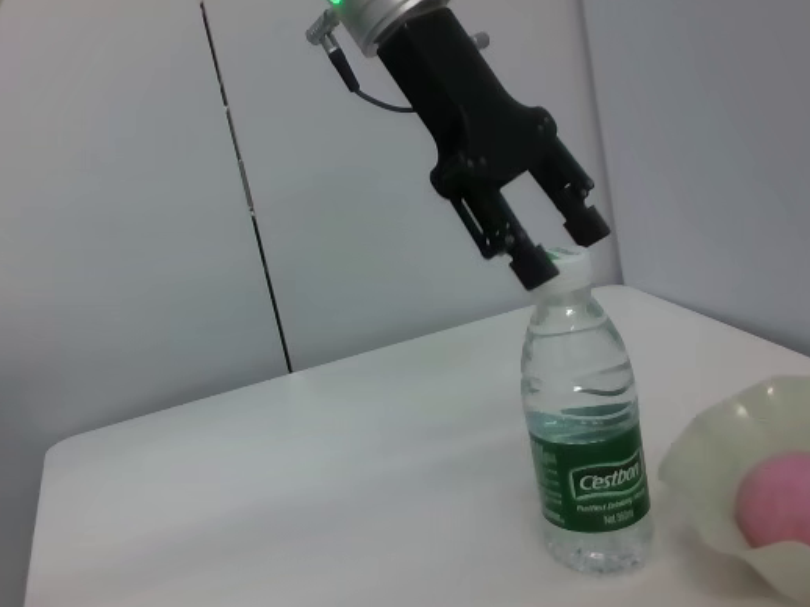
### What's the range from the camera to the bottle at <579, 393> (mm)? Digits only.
487

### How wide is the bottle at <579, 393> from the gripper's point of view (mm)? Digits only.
57

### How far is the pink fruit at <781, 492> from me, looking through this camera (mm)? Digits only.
462

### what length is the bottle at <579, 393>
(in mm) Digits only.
181

